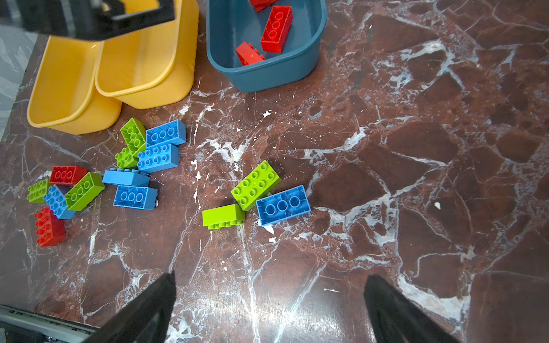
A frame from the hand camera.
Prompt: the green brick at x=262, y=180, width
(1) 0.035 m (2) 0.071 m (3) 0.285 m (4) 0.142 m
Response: 1

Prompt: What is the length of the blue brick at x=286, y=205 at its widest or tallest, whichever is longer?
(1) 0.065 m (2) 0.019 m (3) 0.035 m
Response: 1

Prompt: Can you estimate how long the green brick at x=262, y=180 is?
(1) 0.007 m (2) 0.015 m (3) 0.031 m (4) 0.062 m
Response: 4

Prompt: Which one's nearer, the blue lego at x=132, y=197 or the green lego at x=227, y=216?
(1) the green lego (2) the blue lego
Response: 1

